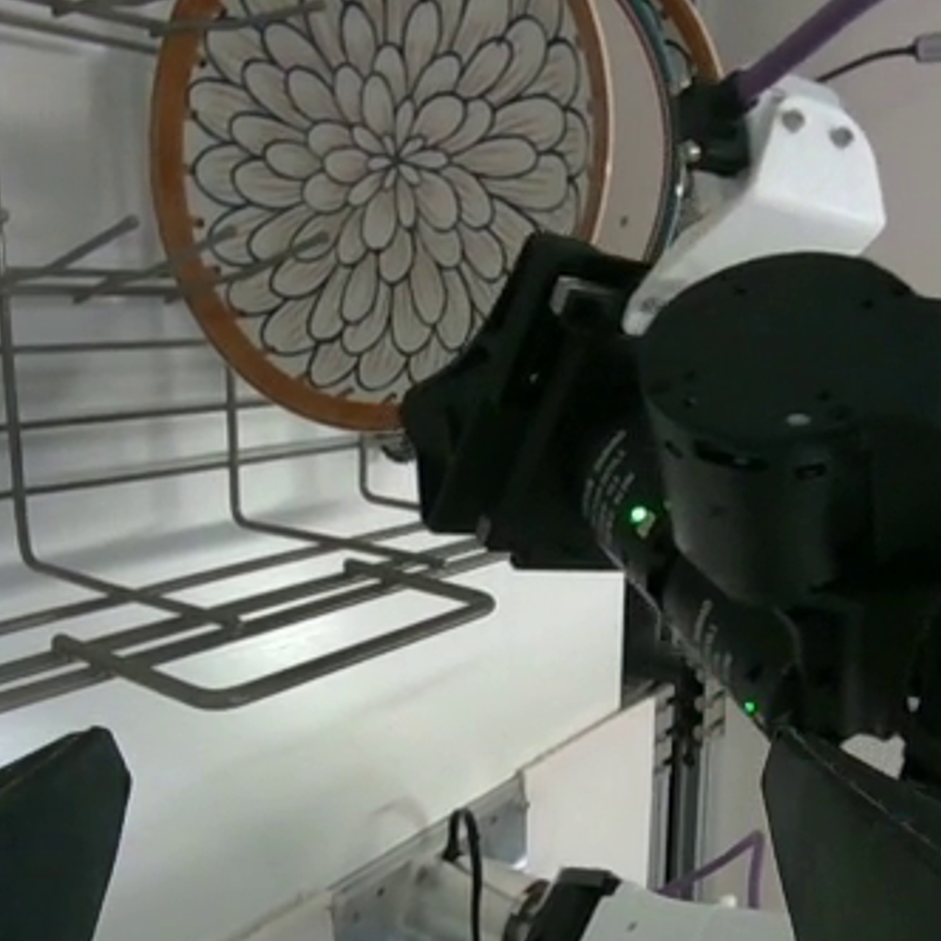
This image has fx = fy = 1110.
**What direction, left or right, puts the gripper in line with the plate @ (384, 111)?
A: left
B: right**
A

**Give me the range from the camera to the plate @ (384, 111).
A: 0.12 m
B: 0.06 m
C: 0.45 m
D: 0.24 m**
C

